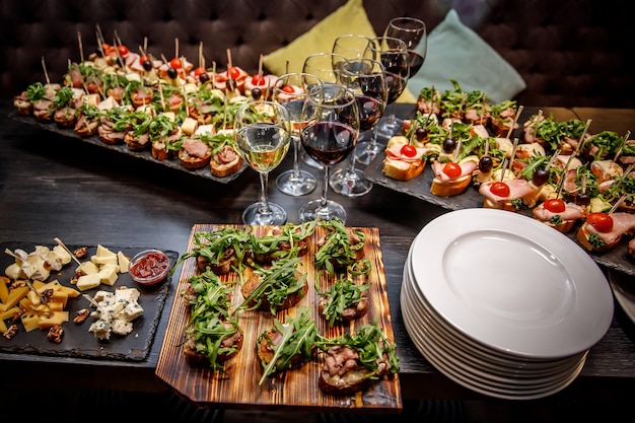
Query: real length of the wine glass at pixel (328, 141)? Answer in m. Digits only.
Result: 0.197
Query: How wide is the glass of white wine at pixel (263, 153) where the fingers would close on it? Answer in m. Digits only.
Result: 0.067
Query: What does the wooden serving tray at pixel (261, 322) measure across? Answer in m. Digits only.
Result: 0.296
